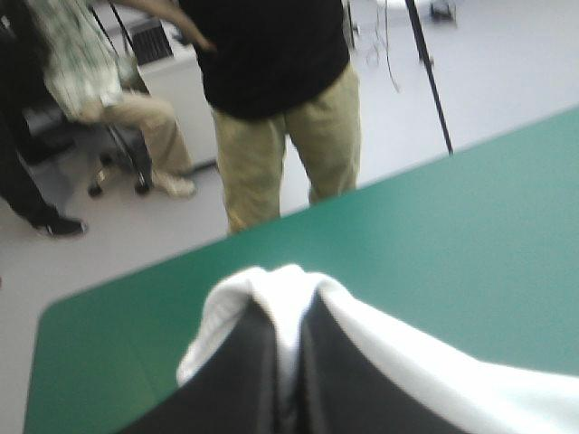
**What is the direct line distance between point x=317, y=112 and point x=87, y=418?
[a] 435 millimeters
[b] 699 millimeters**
b

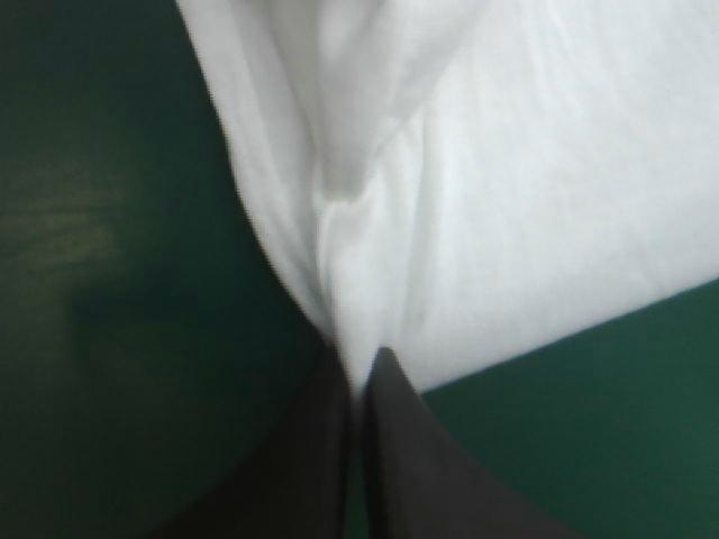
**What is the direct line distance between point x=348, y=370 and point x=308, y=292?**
22 millimeters

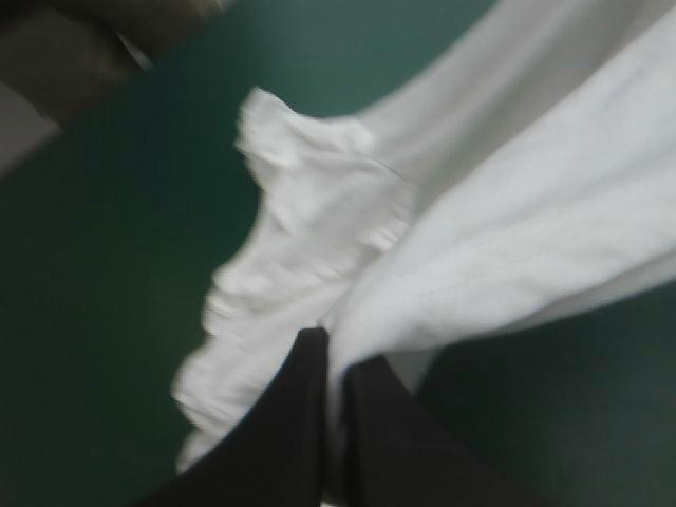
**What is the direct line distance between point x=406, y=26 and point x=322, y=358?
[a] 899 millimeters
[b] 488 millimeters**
b

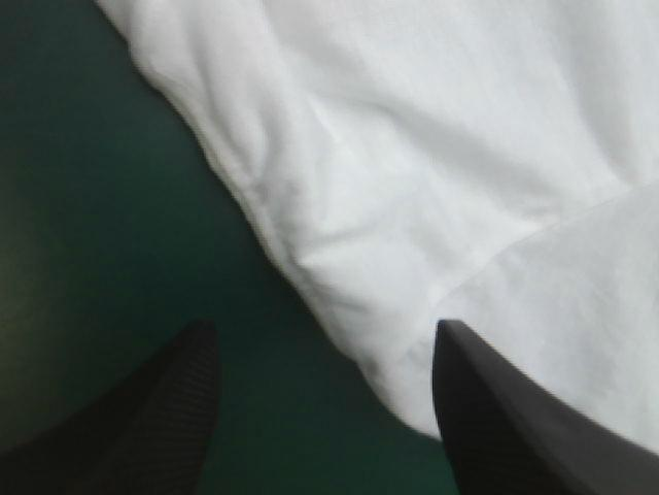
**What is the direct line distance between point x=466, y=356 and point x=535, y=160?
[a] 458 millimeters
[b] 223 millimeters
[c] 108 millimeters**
c

